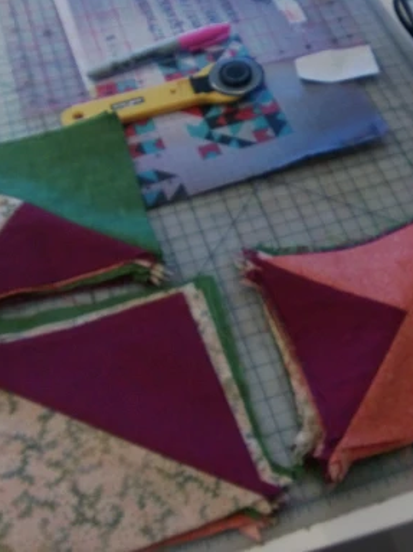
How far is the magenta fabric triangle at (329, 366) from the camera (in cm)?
64.9
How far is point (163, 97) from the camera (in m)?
0.849
